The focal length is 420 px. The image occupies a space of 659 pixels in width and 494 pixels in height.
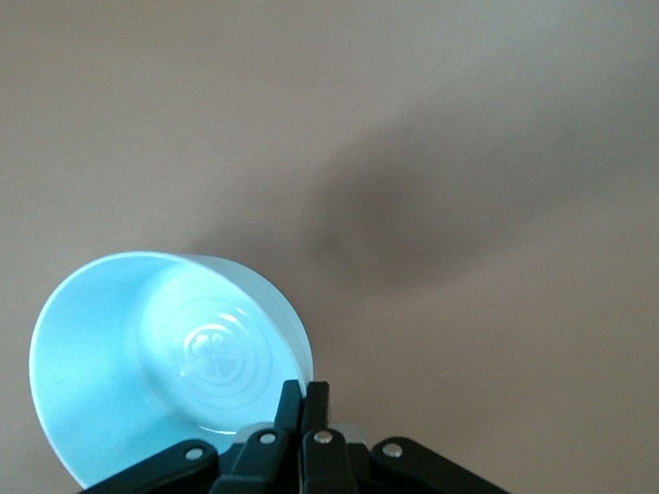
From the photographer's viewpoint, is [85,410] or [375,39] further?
[375,39]

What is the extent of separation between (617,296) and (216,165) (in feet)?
0.98

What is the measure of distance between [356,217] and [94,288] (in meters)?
0.17

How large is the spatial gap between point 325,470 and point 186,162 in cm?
25.4

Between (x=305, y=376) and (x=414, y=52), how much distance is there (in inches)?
8.25

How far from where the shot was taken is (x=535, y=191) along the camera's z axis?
0.28 m

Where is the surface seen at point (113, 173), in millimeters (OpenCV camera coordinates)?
(-160, -55, 311)

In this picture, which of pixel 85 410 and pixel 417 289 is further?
pixel 417 289

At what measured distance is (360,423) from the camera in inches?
13.63

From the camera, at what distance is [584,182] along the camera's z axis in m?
0.27

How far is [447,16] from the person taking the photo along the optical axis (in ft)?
0.84

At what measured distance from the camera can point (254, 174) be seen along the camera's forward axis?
0.30m

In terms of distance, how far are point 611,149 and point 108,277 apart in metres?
0.30

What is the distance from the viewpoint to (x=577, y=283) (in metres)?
0.29

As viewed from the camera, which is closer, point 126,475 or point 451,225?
point 126,475

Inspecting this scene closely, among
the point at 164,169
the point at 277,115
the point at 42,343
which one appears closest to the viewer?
the point at 42,343

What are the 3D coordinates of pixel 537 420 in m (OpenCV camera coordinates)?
(0.165, 0.137, 0.326)

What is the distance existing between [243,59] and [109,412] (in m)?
0.22

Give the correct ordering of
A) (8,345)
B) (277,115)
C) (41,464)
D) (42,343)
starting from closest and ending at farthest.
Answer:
(42,343) < (277,115) < (8,345) < (41,464)

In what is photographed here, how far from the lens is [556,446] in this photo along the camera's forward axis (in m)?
0.33

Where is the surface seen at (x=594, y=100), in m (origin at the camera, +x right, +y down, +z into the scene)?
(0.165, -0.091, 0.258)

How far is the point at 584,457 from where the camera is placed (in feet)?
1.08

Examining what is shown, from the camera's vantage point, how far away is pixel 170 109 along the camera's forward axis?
0.29m
